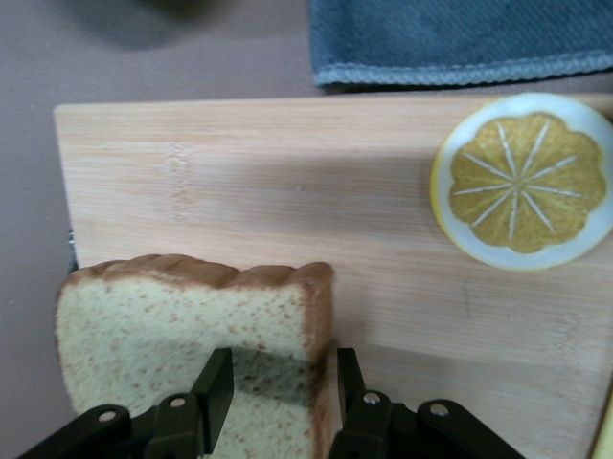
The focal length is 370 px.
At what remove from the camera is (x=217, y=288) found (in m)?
0.154

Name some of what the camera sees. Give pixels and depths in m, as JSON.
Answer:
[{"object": "pale grained wooden board", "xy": [316, 206], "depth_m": 0.149}]

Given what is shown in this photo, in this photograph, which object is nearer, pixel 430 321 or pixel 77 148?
pixel 430 321

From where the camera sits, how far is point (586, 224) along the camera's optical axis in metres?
0.120

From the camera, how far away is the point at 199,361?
16.5 cm

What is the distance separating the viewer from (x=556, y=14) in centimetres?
11.7

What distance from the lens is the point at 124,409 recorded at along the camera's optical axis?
0.362 ft

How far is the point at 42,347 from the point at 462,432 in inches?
10.06

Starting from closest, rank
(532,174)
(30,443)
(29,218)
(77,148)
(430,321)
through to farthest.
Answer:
(532,174), (430,321), (77,148), (29,218), (30,443)

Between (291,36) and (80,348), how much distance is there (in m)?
0.180

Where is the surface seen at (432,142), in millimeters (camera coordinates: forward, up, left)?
(131, 32, -44)

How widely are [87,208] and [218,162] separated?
0.267 ft

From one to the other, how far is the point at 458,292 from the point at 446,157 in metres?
0.051

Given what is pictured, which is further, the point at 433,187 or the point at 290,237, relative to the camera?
the point at 290,237

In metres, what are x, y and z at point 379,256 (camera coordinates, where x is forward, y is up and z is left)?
(0.146, -0.010, -0.028)

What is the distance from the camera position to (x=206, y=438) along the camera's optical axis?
0.122m

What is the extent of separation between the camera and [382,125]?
0.135m

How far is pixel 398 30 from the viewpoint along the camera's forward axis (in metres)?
0.131
